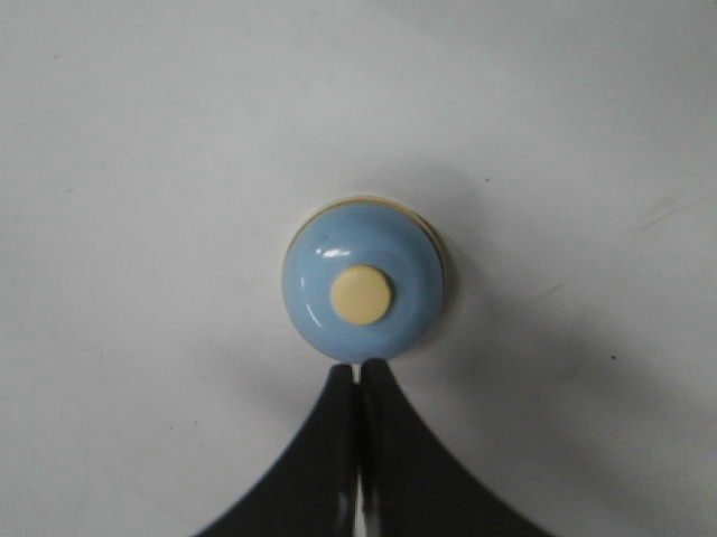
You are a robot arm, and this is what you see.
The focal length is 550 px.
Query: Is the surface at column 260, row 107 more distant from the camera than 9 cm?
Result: yes
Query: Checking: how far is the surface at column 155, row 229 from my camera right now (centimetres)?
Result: Around 22.0 cm.
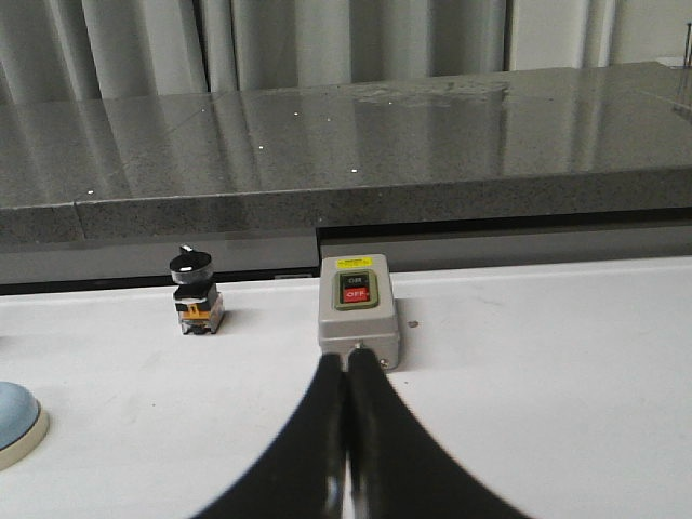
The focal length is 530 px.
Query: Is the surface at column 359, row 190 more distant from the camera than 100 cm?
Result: no
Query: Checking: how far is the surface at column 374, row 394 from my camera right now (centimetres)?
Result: Around 9.2 cm.
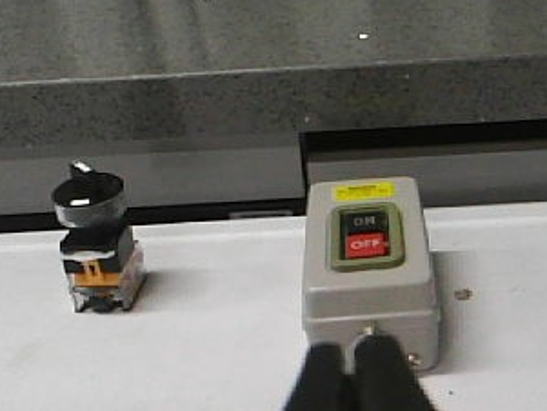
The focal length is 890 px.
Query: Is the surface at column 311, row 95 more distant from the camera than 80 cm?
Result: no
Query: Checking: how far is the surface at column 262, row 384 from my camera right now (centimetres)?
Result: Around 40.8 cm.
